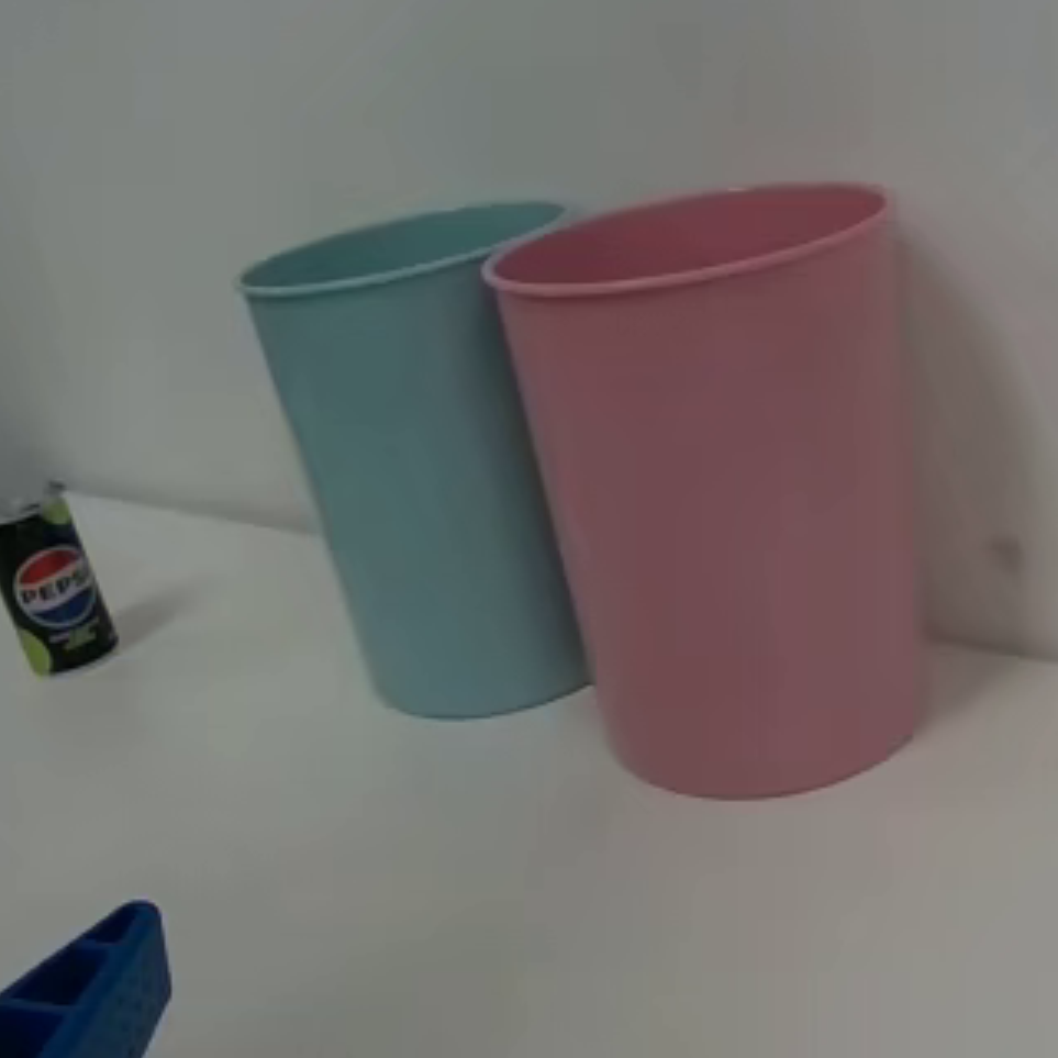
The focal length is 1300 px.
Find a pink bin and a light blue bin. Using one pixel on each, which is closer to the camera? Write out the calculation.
Pink bin: at (723, 443), depth: about 46.5 cm
Light blue bin: at (400, 393), depth: about 56.0 cm
Compare the depths: 46.5 < 56.0
Answer: pink bin
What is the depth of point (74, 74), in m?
0.84
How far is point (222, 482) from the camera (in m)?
0.95
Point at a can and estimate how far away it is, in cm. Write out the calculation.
Pixel: (47, 585)
Edge pixels: (14, 501), (77, 667)
Size in the image = sqrt((77 - 14)^2 + (667 - 501)^2) = 178 px
Physical size: about 10.6 cm
Distance = focal length * physical size / size in the image = 1300 * 10.6 / 178 = 77.4 cm
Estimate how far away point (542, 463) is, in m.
0.55
